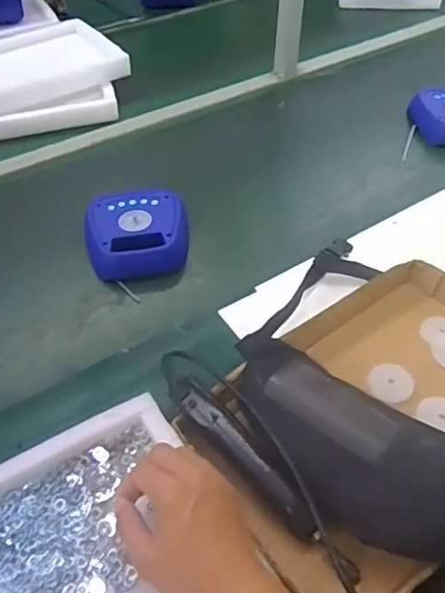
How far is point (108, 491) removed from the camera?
550 millimetres

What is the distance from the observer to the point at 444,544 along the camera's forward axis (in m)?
0.507

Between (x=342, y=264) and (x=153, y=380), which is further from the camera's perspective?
(x=342, y=264)

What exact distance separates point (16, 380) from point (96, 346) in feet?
0.369

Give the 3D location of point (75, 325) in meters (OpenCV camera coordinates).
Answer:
(-0.203, 0.039, 0.746)

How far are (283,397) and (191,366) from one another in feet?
0.352

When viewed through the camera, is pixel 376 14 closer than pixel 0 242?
No

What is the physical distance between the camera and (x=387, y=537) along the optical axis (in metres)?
0.527

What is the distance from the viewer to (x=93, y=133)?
1.070m

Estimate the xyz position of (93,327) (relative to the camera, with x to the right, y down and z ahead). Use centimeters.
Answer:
(-17.9, 4.2, 74.6)

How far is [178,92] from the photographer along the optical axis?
1322mm

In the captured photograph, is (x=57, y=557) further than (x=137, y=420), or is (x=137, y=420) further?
(x=137, y=420)

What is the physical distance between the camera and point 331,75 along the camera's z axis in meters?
1.273

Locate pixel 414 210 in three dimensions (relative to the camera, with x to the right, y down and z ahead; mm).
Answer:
(303, -138, 871)

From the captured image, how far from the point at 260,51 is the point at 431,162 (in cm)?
59.3

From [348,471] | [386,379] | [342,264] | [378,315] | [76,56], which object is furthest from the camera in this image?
[76,56]

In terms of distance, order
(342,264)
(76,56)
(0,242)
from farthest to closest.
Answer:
(76,56) > (0,242) > (342,264)

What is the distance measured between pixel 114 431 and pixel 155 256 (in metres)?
0.292

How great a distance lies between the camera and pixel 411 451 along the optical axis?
55.7 centimetres

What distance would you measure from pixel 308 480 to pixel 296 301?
21.4 centimetres

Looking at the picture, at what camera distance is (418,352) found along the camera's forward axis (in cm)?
69.5

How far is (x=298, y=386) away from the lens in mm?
610

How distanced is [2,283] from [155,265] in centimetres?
63.1
